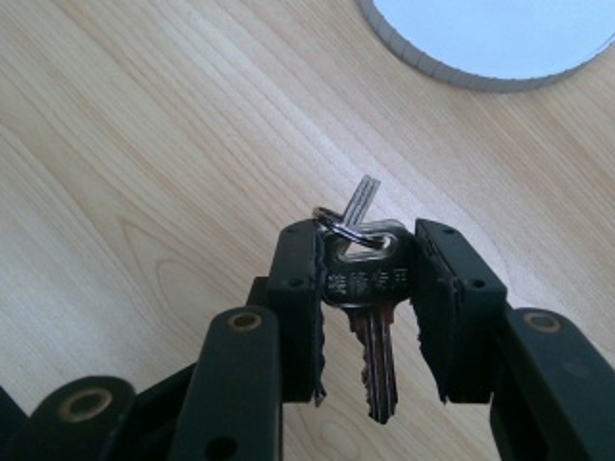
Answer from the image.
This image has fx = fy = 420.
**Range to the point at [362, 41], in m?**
The point at [362, 41] sits about 0.233 m away.

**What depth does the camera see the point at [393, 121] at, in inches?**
Depth: 9.0 in.

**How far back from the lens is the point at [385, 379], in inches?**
I'd say 4.2 in.

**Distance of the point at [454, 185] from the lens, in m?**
It's about 0.224 m away.

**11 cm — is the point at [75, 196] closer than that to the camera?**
nope

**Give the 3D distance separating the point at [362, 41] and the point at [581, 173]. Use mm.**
Around 143 mm.

